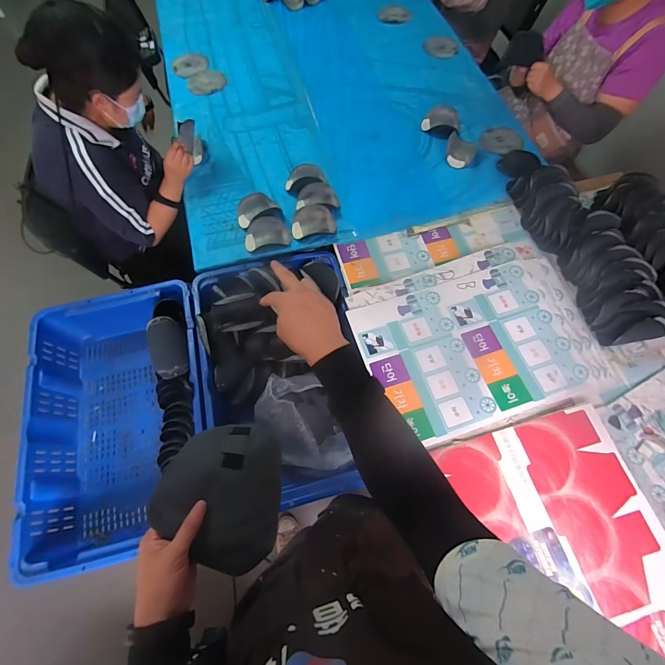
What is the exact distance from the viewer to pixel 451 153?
1.23 metres

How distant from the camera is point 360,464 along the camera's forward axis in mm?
450

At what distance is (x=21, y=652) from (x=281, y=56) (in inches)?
111.76

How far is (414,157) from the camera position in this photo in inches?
48.19

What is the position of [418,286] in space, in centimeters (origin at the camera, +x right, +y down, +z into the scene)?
(24.9, -13.2, 99.3)

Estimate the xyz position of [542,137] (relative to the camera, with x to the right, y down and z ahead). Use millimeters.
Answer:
(918, -851, 1502)

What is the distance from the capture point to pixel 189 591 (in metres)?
0.44

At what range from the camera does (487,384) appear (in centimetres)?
88.1

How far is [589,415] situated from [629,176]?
2.560 ft

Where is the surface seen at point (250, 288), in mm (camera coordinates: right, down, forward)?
(-235, -126, 987)

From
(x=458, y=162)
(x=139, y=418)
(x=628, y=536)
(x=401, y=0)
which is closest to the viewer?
(x=628, y=536)

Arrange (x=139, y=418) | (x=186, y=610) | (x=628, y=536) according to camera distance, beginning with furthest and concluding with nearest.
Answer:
(x=139, y=418)
(x=628, y=536)
(x=186, y=610)

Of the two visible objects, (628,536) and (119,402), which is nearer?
(628,536)

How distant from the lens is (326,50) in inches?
60.49

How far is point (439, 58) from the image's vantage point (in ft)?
4.99

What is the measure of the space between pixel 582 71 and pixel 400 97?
687 millimetres

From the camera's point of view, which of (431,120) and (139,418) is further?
(431,120)

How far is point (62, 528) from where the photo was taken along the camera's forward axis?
2.893ft

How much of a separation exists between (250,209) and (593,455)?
116.0cm

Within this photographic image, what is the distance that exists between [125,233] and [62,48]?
0.47 metres

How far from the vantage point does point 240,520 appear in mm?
469

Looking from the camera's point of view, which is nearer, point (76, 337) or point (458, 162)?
point (76, 337)

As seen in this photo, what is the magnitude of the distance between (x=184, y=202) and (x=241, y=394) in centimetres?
67.6
